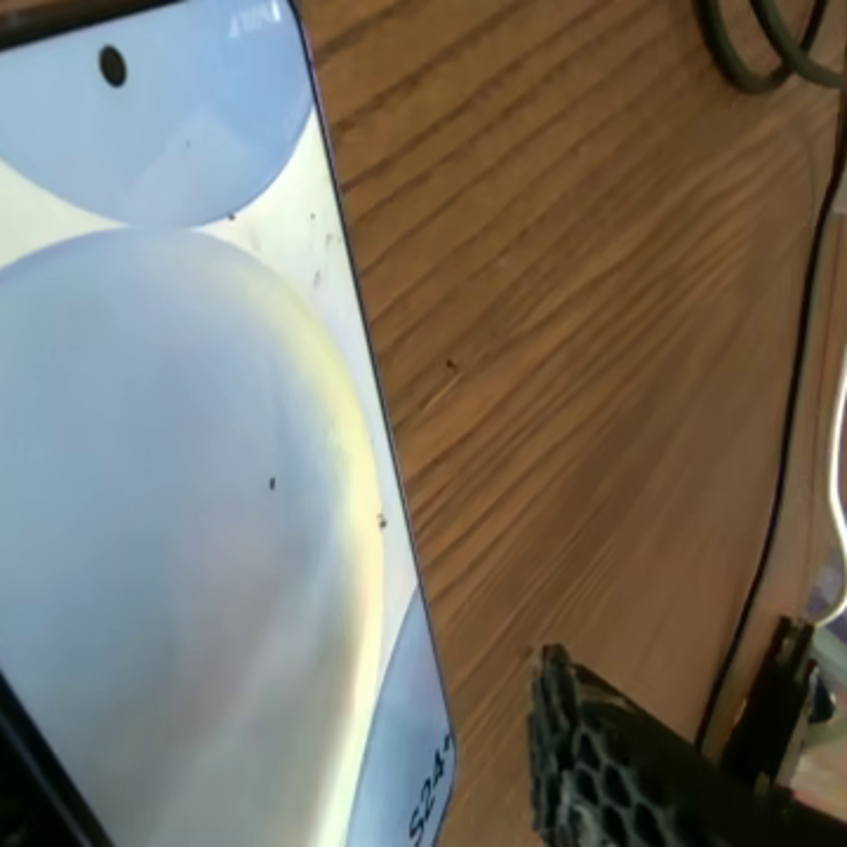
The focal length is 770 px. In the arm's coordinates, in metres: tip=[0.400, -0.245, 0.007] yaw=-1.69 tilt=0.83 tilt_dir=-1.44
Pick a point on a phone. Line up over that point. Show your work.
Phone: at (1, 243)
Spot straight below the gripper: (195, 625)
Error right in the picture: about -0.026 m
Error up in the picture: about 0.055 m
Picture right, in the arm's axes = (cos(yaw), sin(yaw)) = (cos(-1.69), sin(-1.69)) = (-0.119, -0.993)
Picture up, in the arm's axes = (-sin(yaw), cos(yaw)) = (0.993, -0.119)
Move = error right * picture right + error up * picture up = -0.026 * (-0.119, -0.993) + 0.055 * (0.993, -0.119) = (0.058, 0.019) m
Target = tip + move = (0.400, -0.245) + (0.058, 0.019) = (0.458, -0.226) m
Distance to move = sqrt(0.058^2 + 0.019^2) = 0.061 m
Lined up before the move (within 0.02 m)? 0.061 >= 0.02, so no
